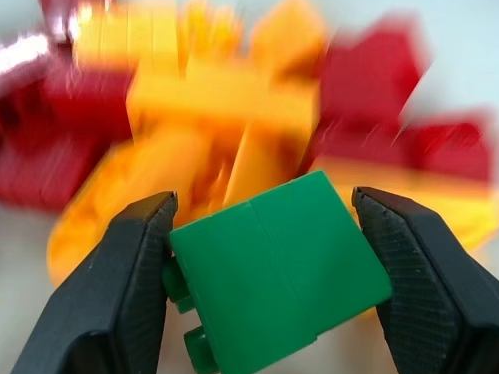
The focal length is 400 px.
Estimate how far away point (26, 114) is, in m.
0.14
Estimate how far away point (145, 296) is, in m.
0.07
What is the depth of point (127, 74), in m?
0.13
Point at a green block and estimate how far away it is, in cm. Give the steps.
Location: (273, 272)
Endpoints: (197, 309), (359, 228)
Apparent span = sqrt((359 - 197)^2 + (309 - 228)^2) = 181 px
Real span ≈ 3.7 cm
Depth = focal length * real span / apparent span = 400 * 3.7 / 181 = 8.2 cm
